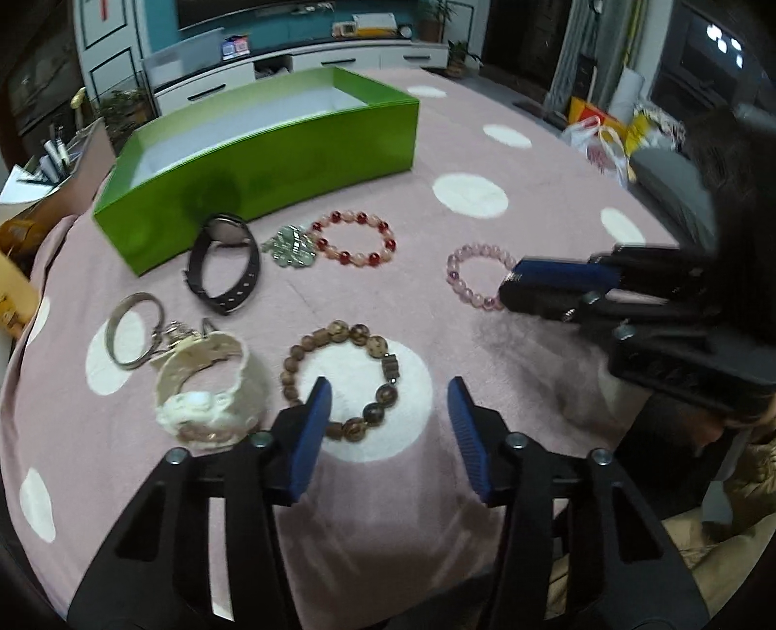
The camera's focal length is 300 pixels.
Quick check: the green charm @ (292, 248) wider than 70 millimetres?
no
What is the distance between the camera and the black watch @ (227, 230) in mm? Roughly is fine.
189 millimetres
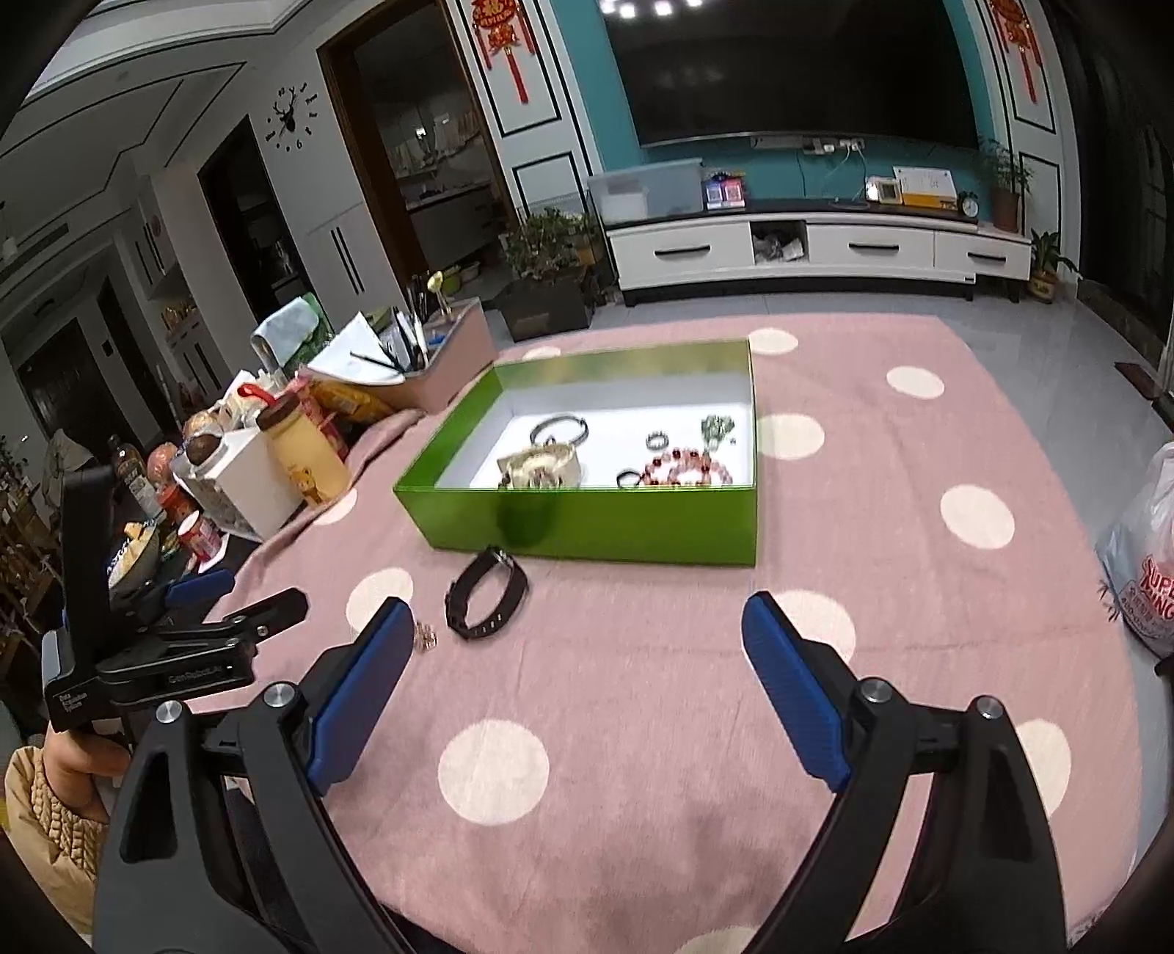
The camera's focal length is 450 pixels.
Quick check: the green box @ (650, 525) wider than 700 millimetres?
no
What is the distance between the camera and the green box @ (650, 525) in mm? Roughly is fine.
288 millimetres
